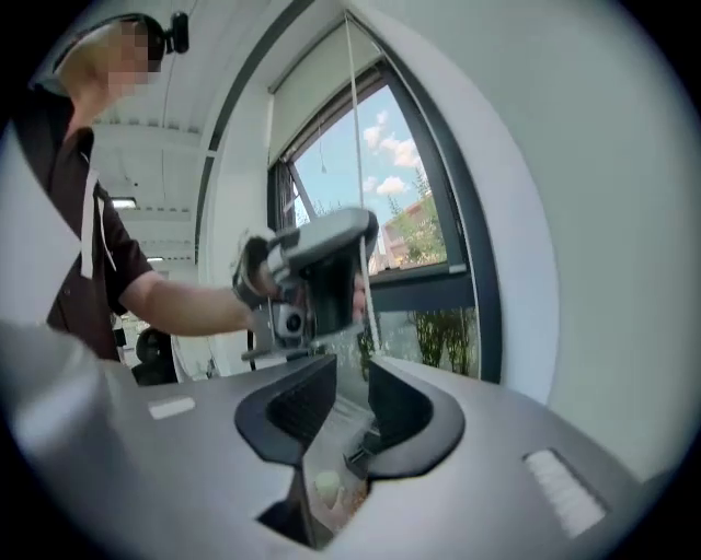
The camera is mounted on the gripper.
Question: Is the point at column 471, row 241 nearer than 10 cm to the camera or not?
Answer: No

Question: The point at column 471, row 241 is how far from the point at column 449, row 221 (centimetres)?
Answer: ~6.5 cm

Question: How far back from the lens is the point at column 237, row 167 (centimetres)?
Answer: ~58.7 cm

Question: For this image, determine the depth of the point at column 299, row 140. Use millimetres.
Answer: ~635 mm

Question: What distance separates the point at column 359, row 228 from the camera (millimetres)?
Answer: ~121 mm

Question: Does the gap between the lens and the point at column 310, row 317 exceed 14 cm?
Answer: Yes

